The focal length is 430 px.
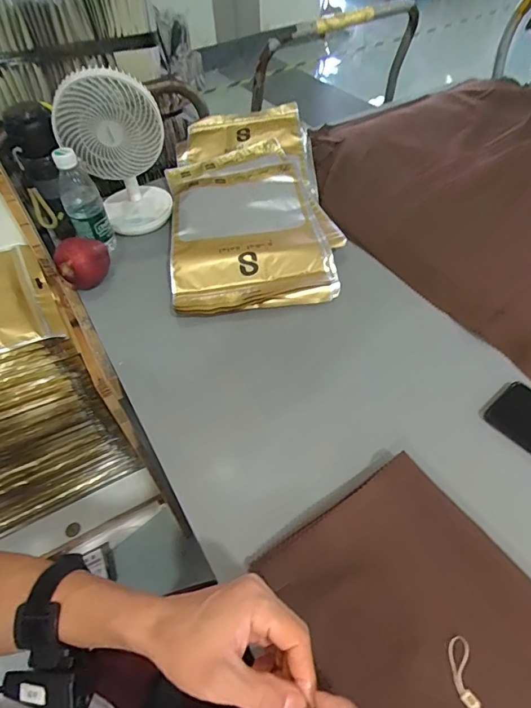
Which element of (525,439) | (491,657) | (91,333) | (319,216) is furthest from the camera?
(319,216)

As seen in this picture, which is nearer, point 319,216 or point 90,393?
point 90,393

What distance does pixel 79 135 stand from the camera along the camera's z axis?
655 mm

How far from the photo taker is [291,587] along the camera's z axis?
1.370ft

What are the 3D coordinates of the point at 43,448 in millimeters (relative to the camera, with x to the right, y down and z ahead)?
(-367, 157, 710)

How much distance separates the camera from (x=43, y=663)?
34.0cm

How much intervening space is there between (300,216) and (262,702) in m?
0.704

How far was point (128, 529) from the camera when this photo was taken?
43.45 inches

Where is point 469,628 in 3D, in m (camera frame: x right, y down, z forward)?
(0.180, 0.243, 0.380)

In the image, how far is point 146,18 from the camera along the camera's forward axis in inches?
34.86

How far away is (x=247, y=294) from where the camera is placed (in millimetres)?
654

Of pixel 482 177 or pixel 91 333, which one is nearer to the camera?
pixel 91 333

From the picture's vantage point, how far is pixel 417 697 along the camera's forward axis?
0.358 m

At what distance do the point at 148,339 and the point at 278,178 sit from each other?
41.2 centimetres

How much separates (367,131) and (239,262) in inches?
19.01

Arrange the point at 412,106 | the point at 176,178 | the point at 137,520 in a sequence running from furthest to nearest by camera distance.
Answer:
the point at 137,520
the point at 412,106
the point at 176,178

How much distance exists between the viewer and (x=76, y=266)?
66.8 centimetres

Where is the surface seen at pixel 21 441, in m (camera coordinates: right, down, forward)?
(-0.384, 0.137, 0.674)

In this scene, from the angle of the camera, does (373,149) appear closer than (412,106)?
Yes

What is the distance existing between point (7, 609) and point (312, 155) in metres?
0.865

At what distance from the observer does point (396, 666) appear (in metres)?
0.372

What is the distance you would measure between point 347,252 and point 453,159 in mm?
329

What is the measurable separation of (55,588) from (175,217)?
0.605 metres
